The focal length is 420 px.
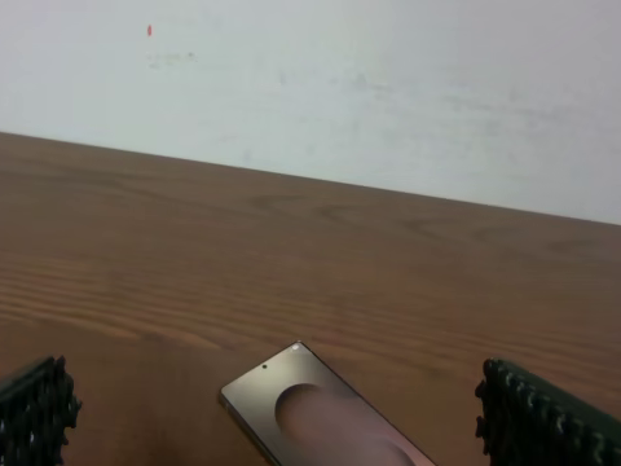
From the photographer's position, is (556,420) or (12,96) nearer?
(556,420)

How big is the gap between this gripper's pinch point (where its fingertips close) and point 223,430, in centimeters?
19.0

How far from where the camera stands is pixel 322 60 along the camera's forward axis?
541 mm

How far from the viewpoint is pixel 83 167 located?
1.708 ft

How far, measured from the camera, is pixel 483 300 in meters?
0.431

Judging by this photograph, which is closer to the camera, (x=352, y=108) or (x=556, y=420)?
(x=556, y=420)

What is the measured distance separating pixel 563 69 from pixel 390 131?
22.9cm

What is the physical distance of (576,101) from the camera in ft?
1.903

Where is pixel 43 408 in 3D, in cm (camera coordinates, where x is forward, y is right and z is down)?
(8.1, -5.4, 3.6)

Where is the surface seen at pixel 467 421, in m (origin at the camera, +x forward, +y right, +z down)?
(0.300, 0.110, 0.132)

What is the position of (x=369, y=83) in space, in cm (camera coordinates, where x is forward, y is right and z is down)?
(55.8, 7.6, -19.6)

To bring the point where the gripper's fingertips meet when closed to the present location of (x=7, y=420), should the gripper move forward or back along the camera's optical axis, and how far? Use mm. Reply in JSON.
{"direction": "back", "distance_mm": 24}

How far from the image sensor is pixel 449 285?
443mm

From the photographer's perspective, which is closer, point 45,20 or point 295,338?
point 295,338

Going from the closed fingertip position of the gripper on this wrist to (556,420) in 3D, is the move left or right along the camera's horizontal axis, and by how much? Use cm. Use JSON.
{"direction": "right", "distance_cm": 4.9}

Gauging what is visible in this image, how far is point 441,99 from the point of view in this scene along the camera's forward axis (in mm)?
571

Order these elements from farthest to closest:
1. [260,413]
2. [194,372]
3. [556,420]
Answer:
1. [194,372]
2. [260,413]
3. [556,420]

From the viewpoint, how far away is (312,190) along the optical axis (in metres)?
0.582

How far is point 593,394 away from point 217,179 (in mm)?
457

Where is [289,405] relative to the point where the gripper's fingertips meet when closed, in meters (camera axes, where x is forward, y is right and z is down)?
(0.177, -0.007, 0.078)

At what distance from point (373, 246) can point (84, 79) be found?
0.437 metres

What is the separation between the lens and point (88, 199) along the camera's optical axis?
455 mm

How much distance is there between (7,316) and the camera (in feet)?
0.972

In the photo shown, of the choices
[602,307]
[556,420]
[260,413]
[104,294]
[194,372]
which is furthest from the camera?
[602,307]

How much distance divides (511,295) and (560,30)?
34.3 cm

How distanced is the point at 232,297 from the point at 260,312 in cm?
3.1

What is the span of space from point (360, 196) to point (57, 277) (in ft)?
1.286
